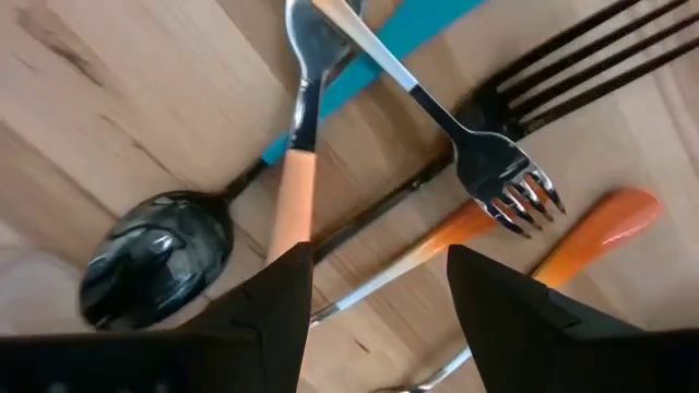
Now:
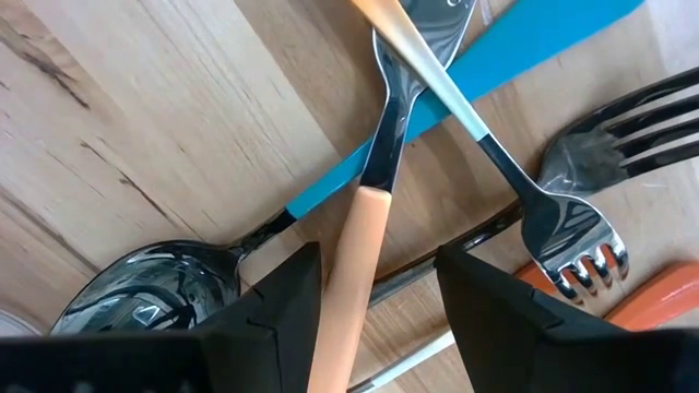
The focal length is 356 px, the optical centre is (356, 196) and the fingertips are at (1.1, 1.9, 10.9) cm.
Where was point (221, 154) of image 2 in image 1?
[207, 117]
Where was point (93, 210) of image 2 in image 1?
[112, 170]
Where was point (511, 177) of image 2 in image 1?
[442, 121]
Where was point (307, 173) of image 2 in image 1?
[277, 125]
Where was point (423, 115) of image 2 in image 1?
[360, 73]
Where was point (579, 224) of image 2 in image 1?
[504, 160]
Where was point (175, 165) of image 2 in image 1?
[173, 130]
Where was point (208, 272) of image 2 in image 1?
[203, 213]
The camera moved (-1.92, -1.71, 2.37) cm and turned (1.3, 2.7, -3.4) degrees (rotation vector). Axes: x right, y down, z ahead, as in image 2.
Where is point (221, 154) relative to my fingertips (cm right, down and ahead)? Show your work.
Match in image 1: (207, 117)
Lens distortion: small
With the camera's turn undone = (207, 117) rotated by (-1.3, -2.7, 3.4) degrees = (193, 115)
Parallax in y = 115 − 154 = -39 px
Pixels from centre = 115 − 196 = -81 px
Depth = (focal length × move down − pixels from centre × move ahead) ÷ parallax = (356 × (-1.71) − (-81) × 2.37) ÷ (-39) = (-608.76 − (-191.97)) ÷ (-39) = -416.79 ÷ (-39) = 10.7 cm
Right of the camera = (x − centre x) × depth ÷ focal length = (221 − 356) × 10.7 ÷ 356 = -4.1 cm
Down from the camera = (y − centre y) × depth ÷ focal length = (154 − 196) × 10.7 ÷ 356 = -1.3 cm
Offset = (right, down, depth) − fingertips = (-4.1, -1.3, 10.7) − (1.1, 1.9, 10.9) = (-5.2, -3.2, -0.2) cm
Between the fingers? no
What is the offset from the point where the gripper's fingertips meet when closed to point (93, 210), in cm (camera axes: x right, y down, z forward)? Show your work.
Match in image 1: (112, 170)
Lens distortion: small
With the camera's turn undone = (112, 170) rotated by (-1.3, -2.7, 3.4) degrees = (89, 162)
Parallax in y = 162 − 210 = -48 px
Pixels from centre = 162 − 196 = -34 px
Depth = (focal length × move down − pixels from centre × move ahead) ÷ parallax = (356 × (-1.71) − (-34) × 2.37) ÷ (-48) = (-608.76 − (-80.58)) ÷ (-48) = -528.18 ÷ (-48) = 11.0 cm
Right of the camera = (x − centre x) × depth ÷ focal length = (93 − 356) × 11.0 ÷ 356 = -8.1 cm
Down from the camera = (y − centre y) × depth ÷ focal length = (210 − 196) × 11.0 ÷ 356 = 0.4 cm
Offset = (right, down, depth) − fingertips = (-8.1, 0.4, 11.0) − (1.1, 1.9, 10.9) = (-9.2, -1.5, 0.1) cm
Between the fingers? no
